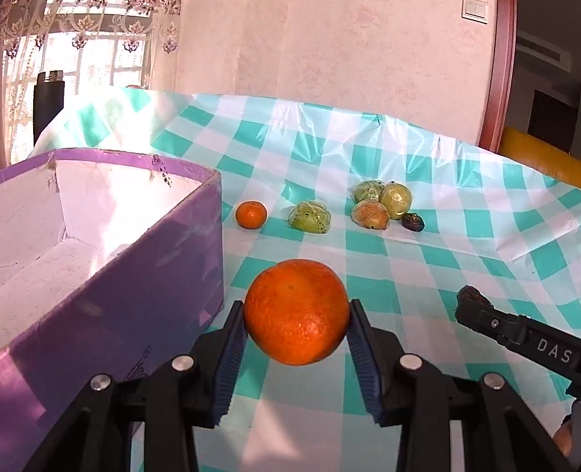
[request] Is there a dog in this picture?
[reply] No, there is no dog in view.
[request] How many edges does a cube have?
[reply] Twelve edges
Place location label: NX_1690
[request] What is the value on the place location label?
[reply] The place location label is NX_1690.
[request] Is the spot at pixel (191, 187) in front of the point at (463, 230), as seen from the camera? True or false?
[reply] True.
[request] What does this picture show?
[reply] A gripper is holding a round orange fruit above a table covered with a checked cloth, with a purple-sided box on the left.
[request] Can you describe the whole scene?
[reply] Black gripper fingers in the foreground hold a round orange fruit over a table with a teal and white checked cloth. A purple box with a white inside stands on the left, and several small fruit-like items lie further back on the cloth. Behind the table are a pale wall and a window with patterned curtains.
